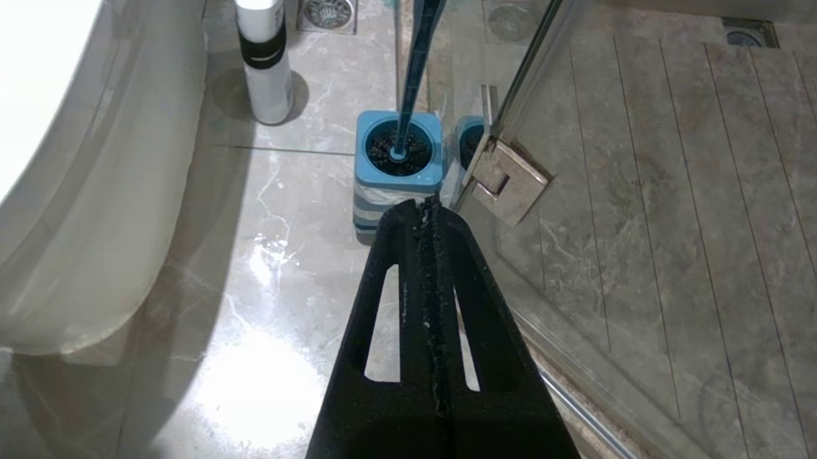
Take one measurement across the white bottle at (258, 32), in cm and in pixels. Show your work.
True size ≈ 5.7 cm
Opposite edges: (239, 35), (285, 28)
Size in the image = sqrt((285 - 239)^2 + (35 - 28)^2) = 47 px
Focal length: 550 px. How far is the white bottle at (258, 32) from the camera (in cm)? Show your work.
Depth = focal length * true size / size in the image = 550 * 5.7 / 47 = 66.7 cm
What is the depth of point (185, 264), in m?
0.745
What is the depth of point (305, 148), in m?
0.821
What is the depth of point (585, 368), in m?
0.661
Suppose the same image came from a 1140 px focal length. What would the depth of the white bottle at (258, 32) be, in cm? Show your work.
Depth = focal length * true size / size in the image = 1140 * 5.7 / 47 = 138.3 cm
